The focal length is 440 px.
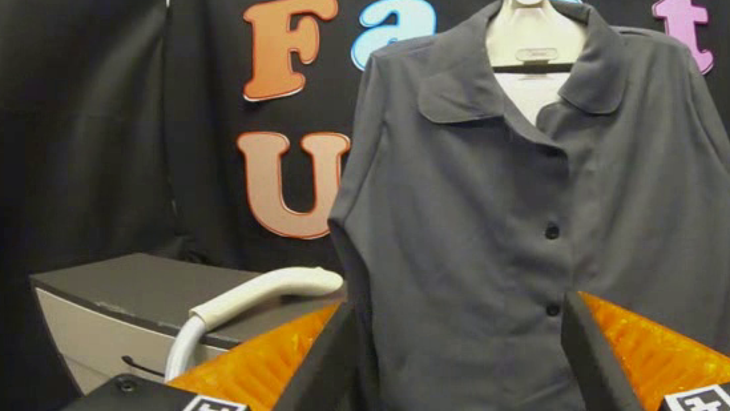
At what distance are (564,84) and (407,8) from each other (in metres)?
0.768

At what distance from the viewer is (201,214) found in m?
1.229

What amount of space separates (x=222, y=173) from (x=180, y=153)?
14.7 cm

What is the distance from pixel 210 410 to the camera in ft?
0.269

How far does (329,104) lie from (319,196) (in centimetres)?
27.1

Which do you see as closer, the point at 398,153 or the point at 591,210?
the point at 591,210

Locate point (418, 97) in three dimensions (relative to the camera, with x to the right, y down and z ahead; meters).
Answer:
(0.055, -0.130, 0.446)

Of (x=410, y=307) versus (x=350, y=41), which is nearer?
(x=410, y=307)

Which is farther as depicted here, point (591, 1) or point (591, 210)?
point (591, 1)

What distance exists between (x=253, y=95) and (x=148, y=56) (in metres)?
0.370

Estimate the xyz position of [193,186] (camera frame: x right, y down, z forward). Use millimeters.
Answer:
(-505, -42, 1214)

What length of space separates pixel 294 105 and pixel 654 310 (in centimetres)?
98.4

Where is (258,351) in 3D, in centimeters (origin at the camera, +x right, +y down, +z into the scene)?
(-3.4, 5.1, 12.3)

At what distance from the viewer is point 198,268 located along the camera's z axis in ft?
2.541

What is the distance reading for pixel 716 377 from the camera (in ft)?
0.241

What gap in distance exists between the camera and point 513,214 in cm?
41.6

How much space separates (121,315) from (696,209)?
71.5cm

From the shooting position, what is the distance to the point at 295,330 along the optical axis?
0.458 ft

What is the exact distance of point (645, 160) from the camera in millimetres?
385

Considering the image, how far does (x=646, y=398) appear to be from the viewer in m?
0.078

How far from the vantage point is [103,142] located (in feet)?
3.219
